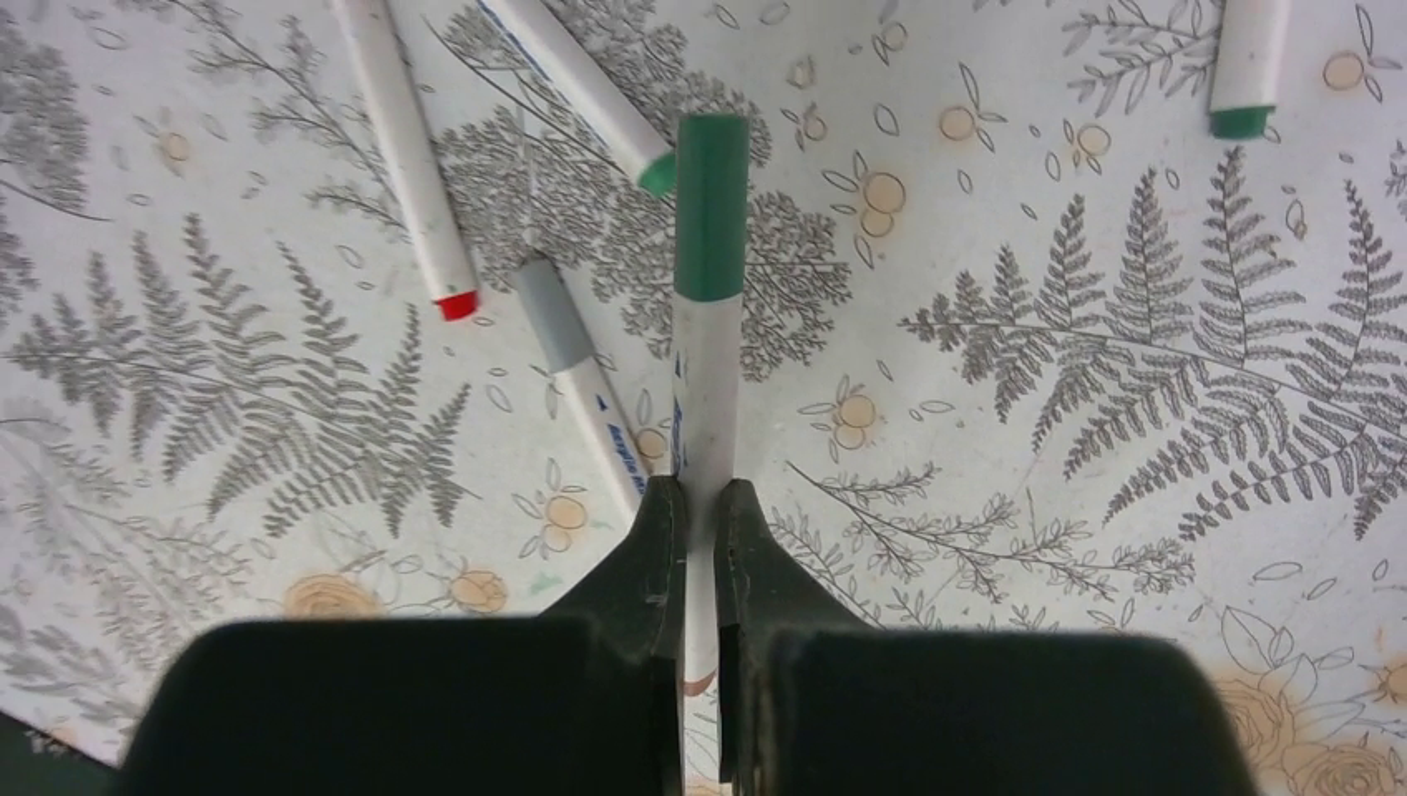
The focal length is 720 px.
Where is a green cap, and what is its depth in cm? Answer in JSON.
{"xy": [710, 198], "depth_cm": 11.8}
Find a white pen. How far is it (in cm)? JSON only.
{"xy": [437, 249], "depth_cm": 19.6}
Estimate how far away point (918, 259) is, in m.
0.192
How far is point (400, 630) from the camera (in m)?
0.035
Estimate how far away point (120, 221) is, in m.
0.216
